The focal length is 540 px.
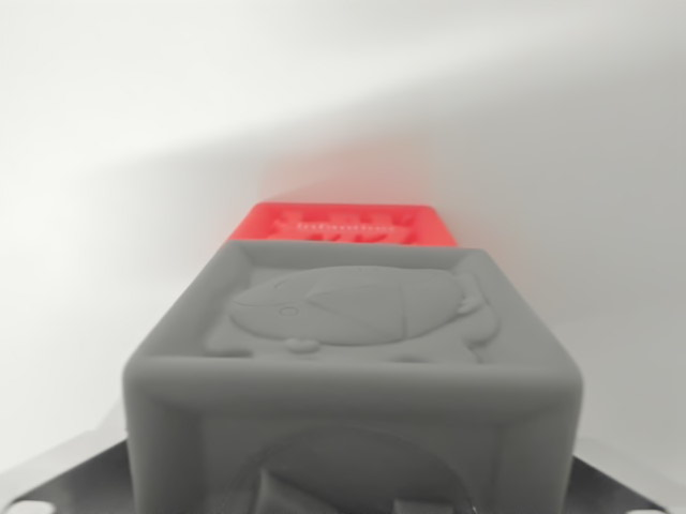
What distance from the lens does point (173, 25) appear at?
0.501ft

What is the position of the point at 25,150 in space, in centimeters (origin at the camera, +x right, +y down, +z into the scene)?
(-9.7, -3.2, 16.3)

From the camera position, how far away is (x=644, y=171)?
6.45 inches

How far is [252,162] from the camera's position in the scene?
0.536 feet

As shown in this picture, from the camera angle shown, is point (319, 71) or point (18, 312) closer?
point (319, 71)

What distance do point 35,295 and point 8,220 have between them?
25 millimetres

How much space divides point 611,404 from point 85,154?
0.188 metres

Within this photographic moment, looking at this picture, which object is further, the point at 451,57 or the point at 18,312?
the point at 18,312

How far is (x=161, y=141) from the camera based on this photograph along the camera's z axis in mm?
162

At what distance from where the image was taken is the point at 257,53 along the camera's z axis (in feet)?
0.507

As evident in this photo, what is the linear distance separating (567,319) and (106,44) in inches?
6.40

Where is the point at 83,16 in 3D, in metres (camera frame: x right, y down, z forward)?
(-0.075, -0.068, 0.152)

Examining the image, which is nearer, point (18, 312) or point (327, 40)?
point (327, 40)

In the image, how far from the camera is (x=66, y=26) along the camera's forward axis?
0.153 metres

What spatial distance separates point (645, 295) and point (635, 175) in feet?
0.129

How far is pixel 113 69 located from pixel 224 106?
0.033 metres

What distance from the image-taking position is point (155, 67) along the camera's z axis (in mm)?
156

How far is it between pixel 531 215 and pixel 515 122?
0.029 meters

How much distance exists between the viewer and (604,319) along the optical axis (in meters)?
0.177

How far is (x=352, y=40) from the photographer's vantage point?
0.154 meters

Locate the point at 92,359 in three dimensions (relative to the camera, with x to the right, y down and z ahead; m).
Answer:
(-0.086, 0.033, 0.182)
